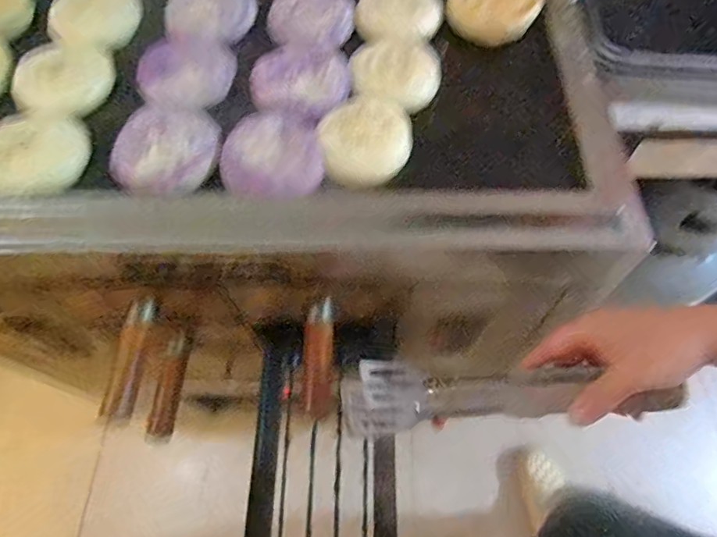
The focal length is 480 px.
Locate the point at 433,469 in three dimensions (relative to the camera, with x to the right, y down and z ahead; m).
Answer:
(0.200, 0.532, 1.251)

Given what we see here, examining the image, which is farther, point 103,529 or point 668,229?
point 103,529

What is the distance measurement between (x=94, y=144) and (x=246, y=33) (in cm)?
21.5

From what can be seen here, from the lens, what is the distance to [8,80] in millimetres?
546

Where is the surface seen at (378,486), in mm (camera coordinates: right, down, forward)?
(25, 270, 589)

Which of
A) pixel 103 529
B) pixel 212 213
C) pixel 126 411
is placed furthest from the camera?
pixel 103 529

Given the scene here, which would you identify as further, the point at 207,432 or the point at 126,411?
the point at 207,432

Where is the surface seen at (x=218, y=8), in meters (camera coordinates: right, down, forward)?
(-0.171, -0.319, 0.591)

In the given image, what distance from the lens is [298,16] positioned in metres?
0.575

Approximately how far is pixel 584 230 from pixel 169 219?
1.289ft

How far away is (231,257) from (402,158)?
0.634 ft

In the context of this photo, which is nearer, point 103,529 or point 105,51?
point 105,51

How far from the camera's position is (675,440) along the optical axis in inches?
49.98

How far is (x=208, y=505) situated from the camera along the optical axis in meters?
1.643

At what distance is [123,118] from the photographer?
516 mm

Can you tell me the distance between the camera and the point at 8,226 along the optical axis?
0.461 metres

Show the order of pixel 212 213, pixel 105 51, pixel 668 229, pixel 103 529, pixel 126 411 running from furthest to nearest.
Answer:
pixel 103 529
pixel 668 229
pixel 105 51
pixel 126 411
pixel 212 213

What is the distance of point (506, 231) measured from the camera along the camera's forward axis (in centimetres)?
45.6

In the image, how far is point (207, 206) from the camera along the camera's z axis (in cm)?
45.9

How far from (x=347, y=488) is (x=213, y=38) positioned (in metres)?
0.559

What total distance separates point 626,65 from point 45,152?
0.650m

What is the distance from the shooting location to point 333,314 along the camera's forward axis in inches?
21.33

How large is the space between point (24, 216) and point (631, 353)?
1.784 ft
